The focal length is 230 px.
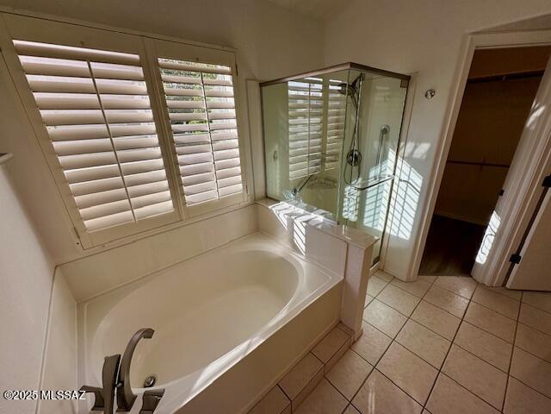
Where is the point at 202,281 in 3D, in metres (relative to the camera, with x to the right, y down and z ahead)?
(-0.58, 0.59, 1.80)

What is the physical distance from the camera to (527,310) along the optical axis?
178 centimetres

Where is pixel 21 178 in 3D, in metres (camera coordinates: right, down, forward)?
(-1.24, -0.14, 1.10)

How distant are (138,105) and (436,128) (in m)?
1.97

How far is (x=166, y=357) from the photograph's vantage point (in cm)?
145

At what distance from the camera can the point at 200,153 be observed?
5.24 feet

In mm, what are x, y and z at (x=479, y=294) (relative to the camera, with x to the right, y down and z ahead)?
(1766, 755, 1951)

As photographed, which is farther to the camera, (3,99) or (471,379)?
(471,379)

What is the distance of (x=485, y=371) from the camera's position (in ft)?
4.53

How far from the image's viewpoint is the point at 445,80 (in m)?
1.52

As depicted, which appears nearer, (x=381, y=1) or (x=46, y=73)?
(x=46, y=73)

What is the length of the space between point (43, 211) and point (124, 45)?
97cm

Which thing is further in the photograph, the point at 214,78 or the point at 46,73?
the point at 214,78

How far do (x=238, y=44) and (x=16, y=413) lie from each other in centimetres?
202

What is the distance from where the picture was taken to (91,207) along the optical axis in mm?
1295

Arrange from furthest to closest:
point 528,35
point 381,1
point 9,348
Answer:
1. point 381,1
2. point 528,35
3. point 9,348

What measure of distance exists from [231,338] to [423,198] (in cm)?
180

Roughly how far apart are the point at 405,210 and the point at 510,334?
1.08 m

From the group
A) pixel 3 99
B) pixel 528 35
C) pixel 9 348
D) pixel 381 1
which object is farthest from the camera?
pixel 381 1

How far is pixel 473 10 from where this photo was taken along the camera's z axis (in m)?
1.35

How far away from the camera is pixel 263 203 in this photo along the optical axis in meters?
2.05

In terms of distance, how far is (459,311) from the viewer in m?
1.80

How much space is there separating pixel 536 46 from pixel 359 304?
193 centimetres
